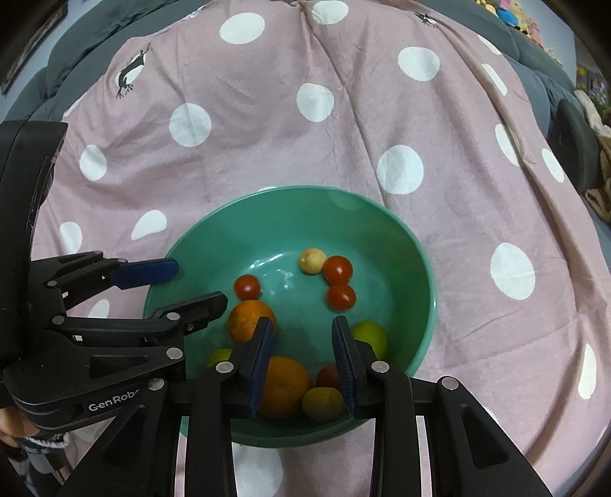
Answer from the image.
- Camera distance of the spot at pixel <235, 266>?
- About 23.4 cm
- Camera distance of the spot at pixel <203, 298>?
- About 12.8 cm
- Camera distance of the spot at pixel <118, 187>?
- About 29.2 cm
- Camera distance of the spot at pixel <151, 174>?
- About 30.1 cm
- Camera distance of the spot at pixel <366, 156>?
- About 29.9 cm
